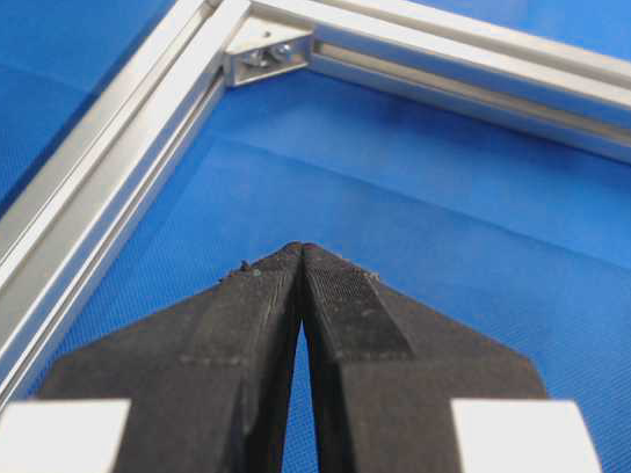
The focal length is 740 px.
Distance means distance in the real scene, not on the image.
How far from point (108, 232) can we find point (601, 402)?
173 mm

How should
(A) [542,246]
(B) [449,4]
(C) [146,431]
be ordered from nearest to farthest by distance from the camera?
(C) [146,431] < (A) [542,246] < (B) [449,4]

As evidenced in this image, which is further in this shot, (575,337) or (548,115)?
(548,115)

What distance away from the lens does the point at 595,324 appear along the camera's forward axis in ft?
0.851

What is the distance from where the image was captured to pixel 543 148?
1.016 feet

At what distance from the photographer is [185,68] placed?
287 millimetres

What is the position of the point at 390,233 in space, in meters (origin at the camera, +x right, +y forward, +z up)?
(0.028, 0.276, 0.001)

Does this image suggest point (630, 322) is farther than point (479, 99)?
No

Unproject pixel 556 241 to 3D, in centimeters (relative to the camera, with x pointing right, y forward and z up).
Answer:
(9.0, 28.0, -0.2)

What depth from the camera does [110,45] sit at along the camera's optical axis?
32.9 centimetres

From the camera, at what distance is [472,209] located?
0.287 metres

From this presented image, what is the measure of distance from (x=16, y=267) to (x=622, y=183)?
23.1cm

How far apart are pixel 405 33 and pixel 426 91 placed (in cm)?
2.6

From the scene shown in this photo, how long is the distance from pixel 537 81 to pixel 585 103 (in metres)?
0.021

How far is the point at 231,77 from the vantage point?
30.6 cm

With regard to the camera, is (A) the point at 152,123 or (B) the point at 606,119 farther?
(B) the point at 606,119

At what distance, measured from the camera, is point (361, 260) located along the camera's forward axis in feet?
0.880

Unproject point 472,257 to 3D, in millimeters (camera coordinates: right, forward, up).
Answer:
(58, 273, -8)

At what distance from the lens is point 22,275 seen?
0.226 meters

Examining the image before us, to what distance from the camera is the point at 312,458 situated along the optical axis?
0.728ft

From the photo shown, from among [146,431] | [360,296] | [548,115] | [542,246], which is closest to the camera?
[146,431]

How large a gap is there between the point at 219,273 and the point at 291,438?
0.066m

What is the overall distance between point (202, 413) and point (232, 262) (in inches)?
7.68
